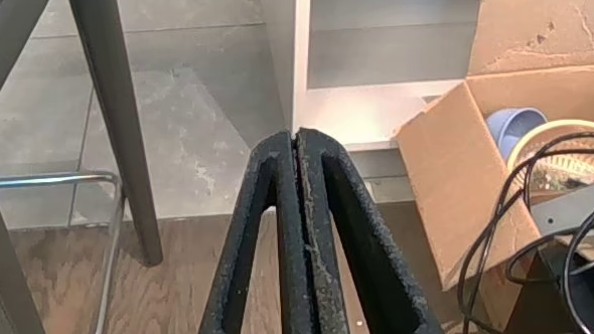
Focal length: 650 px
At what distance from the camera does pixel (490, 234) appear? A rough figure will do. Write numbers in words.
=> Seven hundred five millimetres.
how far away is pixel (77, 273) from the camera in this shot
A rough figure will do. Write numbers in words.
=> Nine hundred six millimetres.
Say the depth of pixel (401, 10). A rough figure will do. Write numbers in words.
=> One thousand two hundred millimetres.
